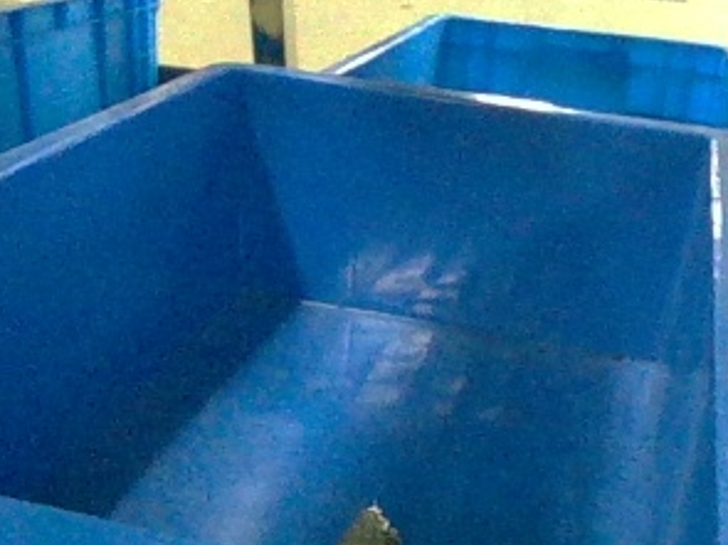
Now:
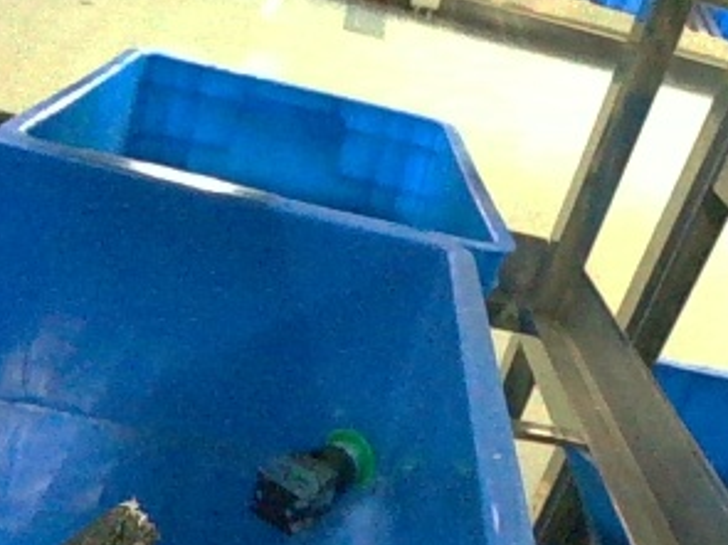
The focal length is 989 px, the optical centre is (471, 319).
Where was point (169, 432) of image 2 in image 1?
[470, 328]
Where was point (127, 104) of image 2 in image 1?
[430, 62]
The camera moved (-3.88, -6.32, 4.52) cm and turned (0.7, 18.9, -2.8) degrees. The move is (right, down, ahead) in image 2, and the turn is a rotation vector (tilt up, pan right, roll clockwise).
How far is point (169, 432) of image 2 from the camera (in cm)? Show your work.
Same point in image 1: (470, 328)
Lens distortion: small
Corrected for the turn = (470, 328) rotated by (-0.7, -18.9, 2.8) degrees = (131, 333)
Parallax in y = 333 - 432 = -99 px
Pixels from centre = 333 - 319 = 14 px
Depth = (focal length × move down - pixels from centre × move ahead) / parallax = (989 × (-6.32) - 14 × 4.52) / (-99) = (-6250.48 - 63.28) / (-99) = -6313.76 / (-99) = 63.8 cm
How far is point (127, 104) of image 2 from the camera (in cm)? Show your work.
Same point in image 1: (430, 62)
Lens distortion: small
Corrected for the turn = (430, 62) rotated by (-0.7, -18.9, 2.8) degrees = (101, 47)
Parallax in y = 47 - 104 = -57 px
Pixels from centre = 47 - 319 = -272 px
Depth = (focal length × move down - pixels from centre × move ahead) / parallax = (989 × (-6.32) - (-272) × 4.52) / (-57) = (-6250.48 - (-1229.44)) / (-57) = -5021.04 / (-57) = 88.1 cm
